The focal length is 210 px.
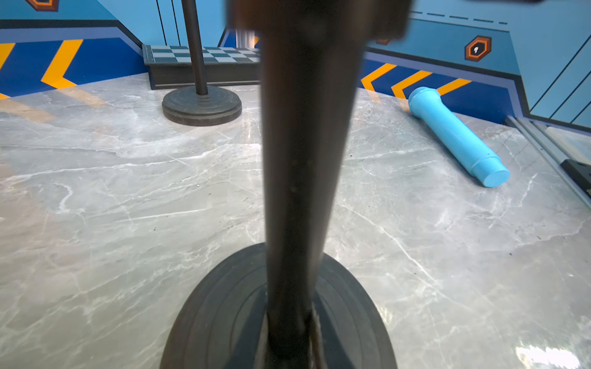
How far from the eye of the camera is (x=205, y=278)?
0.12 meters

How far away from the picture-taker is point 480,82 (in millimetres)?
469

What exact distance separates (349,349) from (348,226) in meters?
0.09

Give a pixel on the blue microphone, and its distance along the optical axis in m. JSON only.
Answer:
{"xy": [457, 134], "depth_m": 0.288}

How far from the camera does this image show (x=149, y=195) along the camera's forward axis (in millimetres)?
181

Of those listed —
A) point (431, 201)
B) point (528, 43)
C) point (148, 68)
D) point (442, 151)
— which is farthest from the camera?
point (528, 43)

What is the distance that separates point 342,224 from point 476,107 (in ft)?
1.78

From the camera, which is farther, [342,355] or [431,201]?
[431,201]

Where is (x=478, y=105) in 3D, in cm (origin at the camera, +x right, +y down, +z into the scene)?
(44.6, -16.7, 48.7)

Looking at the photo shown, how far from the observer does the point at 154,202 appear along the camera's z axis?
17.6 centimetres

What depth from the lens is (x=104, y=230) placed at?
15.2cm

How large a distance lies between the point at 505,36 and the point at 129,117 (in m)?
0.70

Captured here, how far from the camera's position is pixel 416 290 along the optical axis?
14.4 centimetres

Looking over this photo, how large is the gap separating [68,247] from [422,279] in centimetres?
24.7

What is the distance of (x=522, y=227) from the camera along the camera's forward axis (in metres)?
0.20

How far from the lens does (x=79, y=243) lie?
14.2 cm

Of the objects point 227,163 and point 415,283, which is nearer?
point 415,283

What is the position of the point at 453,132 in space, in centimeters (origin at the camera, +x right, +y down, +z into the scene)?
(23.4, -6.4, 29.4)
